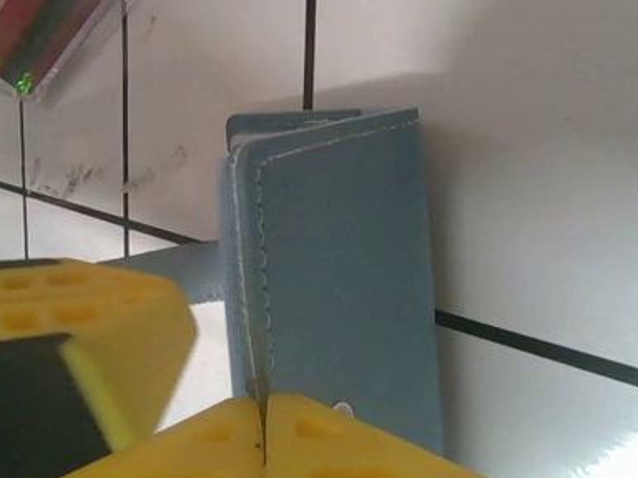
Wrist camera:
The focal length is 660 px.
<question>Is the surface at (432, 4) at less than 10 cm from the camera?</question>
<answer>No.</answer>
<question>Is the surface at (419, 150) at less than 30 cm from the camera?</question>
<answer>Yes.</answer>
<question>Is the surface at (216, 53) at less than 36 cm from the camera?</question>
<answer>Yes.</answer>
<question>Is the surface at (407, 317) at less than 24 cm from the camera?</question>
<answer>Yes.</answer>
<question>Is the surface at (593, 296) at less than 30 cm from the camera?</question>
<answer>Yes.</answer>
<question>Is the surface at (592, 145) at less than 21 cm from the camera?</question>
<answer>Yes.</answer>
